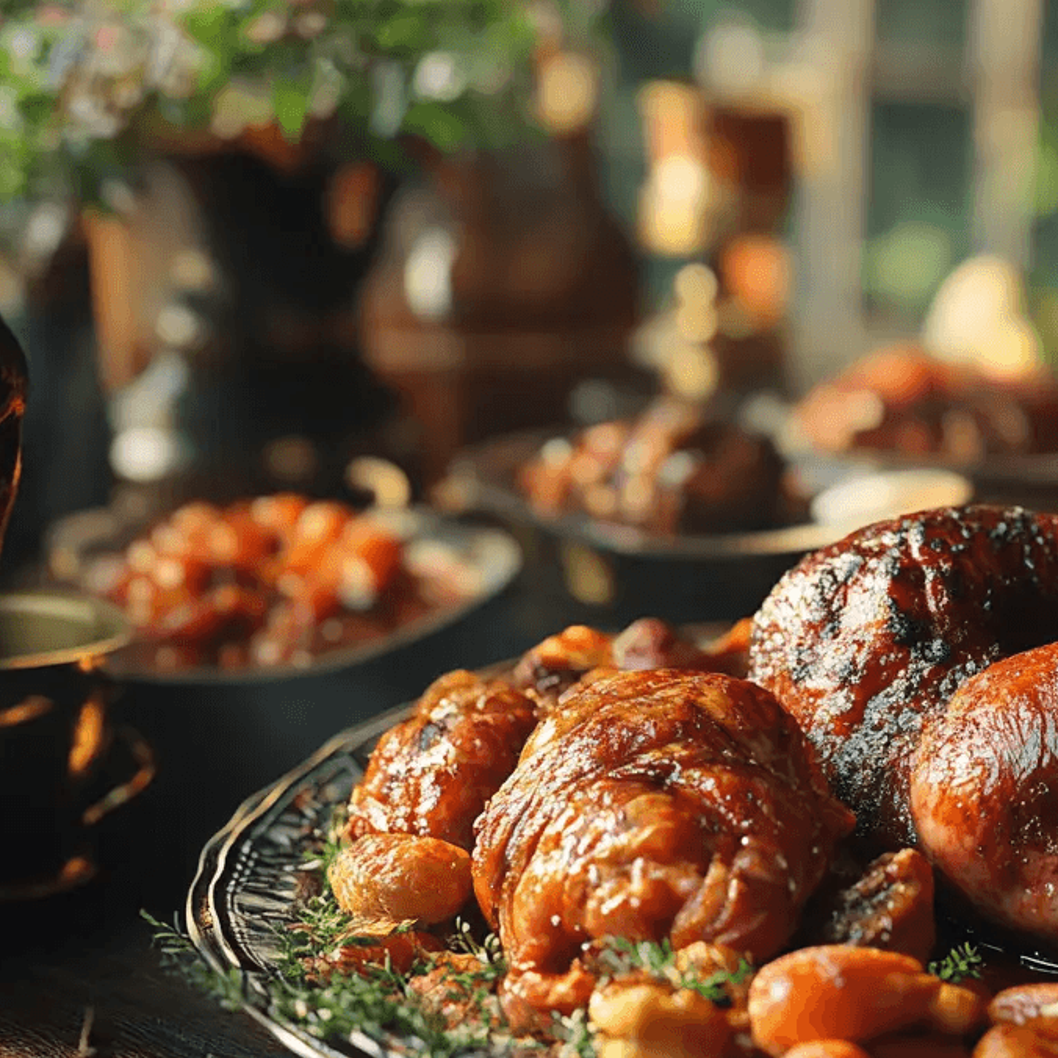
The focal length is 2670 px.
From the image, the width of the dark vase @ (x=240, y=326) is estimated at 0.148 m.
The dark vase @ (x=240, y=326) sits 1.151 m from the camera.
